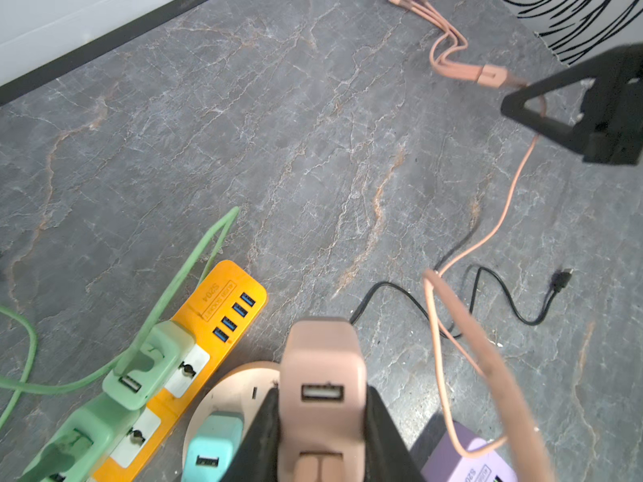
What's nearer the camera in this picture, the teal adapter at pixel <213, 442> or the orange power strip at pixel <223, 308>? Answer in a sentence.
Out of the teal adapter at pixel <213, 442> and the orange power strip at pixel <223, 308>, closest to the camera is the teal adapter.

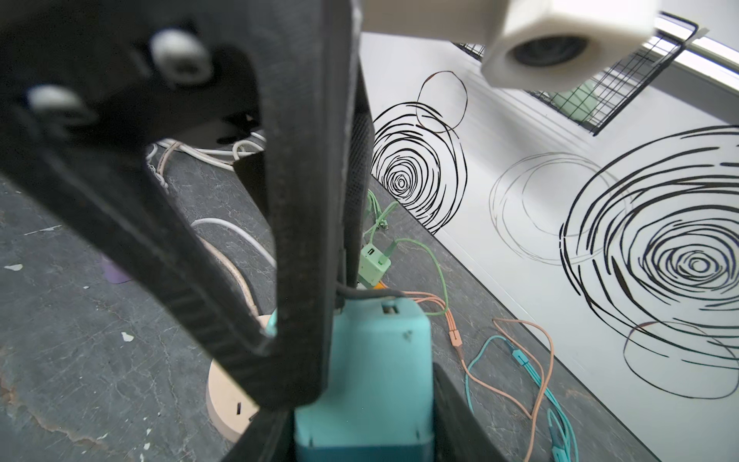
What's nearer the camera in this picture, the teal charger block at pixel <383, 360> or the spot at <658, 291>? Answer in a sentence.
Out of the teal charger block at pixel <383, 360> and the spot at <658, 291>, closest to the camera is the teal charger block at pixel <383, 360>.

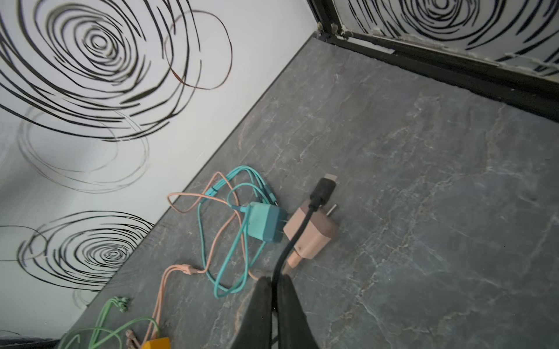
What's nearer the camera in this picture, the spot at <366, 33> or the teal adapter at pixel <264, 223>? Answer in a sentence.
Out of the spot at <366, 33> and the teal adapter at pixel <264, 223>, closest to the camera is the teal adapter at pixel <264, 223>.

